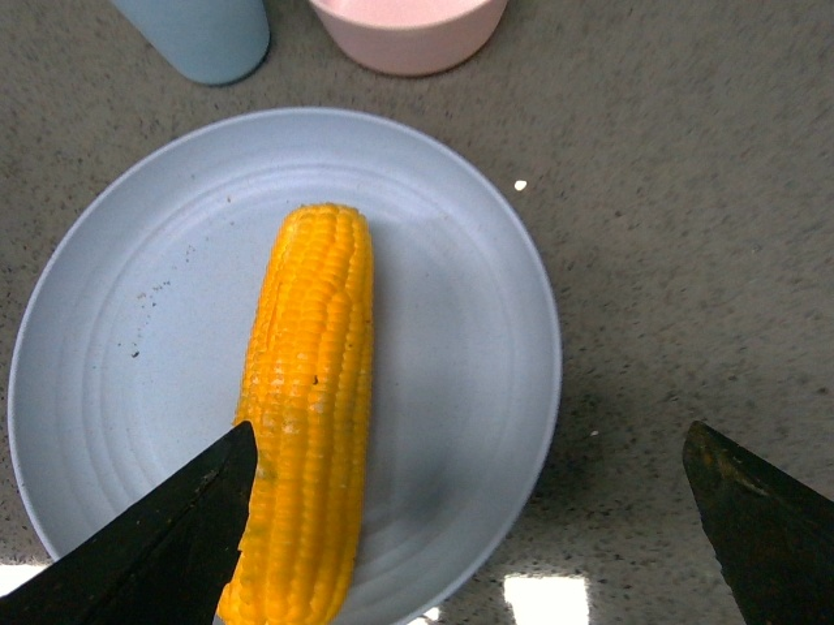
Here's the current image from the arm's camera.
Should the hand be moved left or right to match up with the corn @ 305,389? left
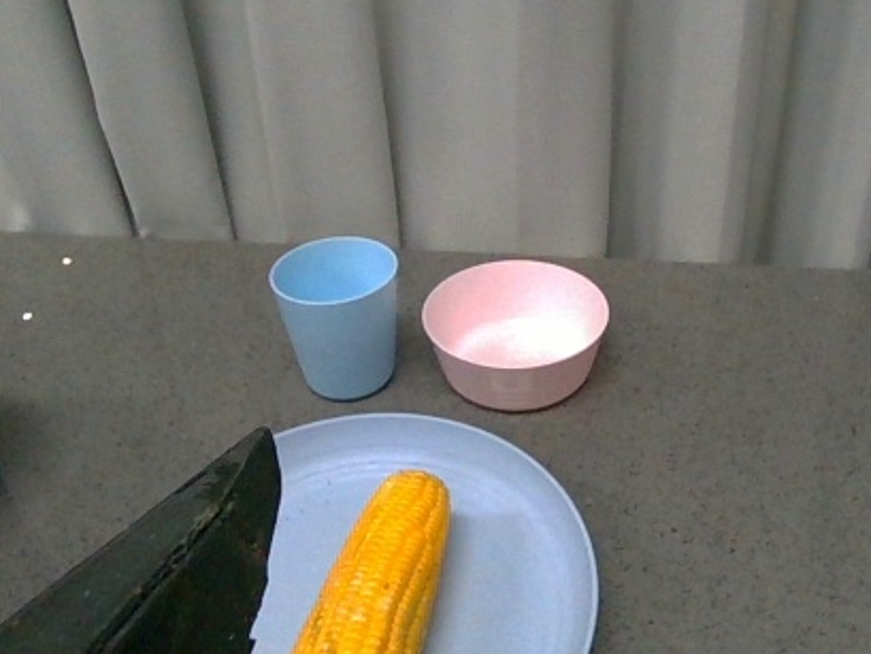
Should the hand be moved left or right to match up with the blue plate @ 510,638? left
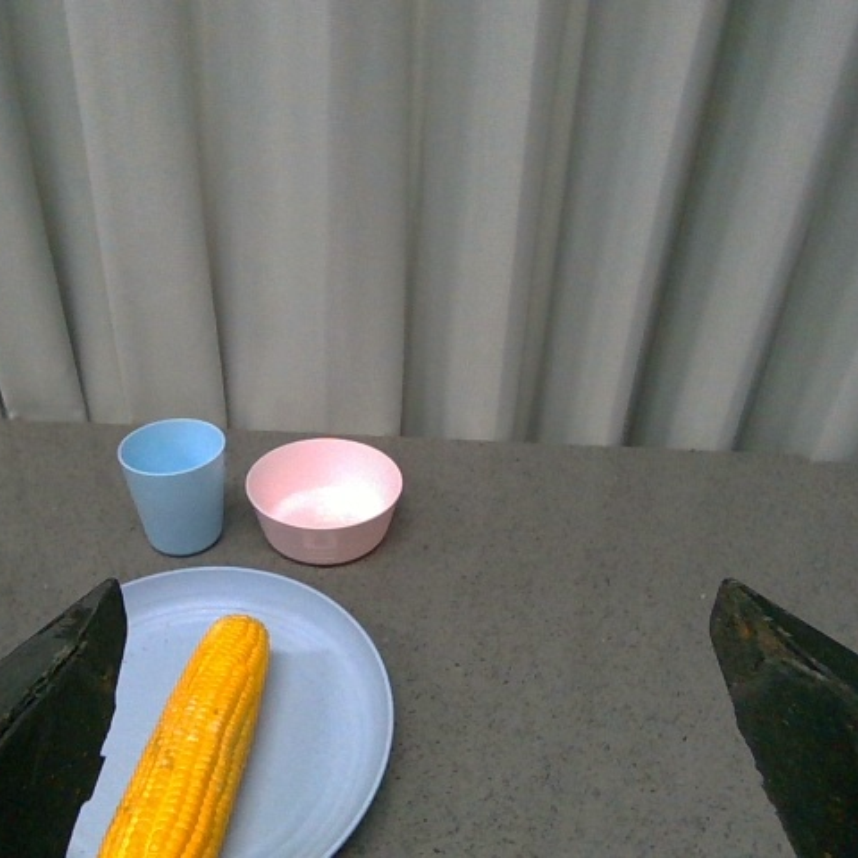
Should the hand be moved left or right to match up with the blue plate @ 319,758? left
